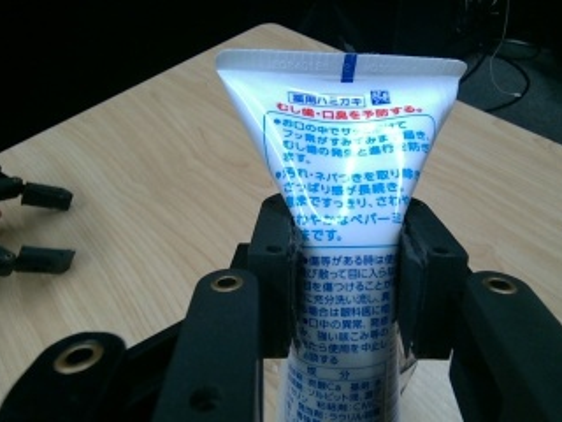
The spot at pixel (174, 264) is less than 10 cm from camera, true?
Nope.
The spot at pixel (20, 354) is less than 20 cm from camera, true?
Nope.
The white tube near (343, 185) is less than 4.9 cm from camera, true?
Nope.
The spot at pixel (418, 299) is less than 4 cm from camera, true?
Nope.
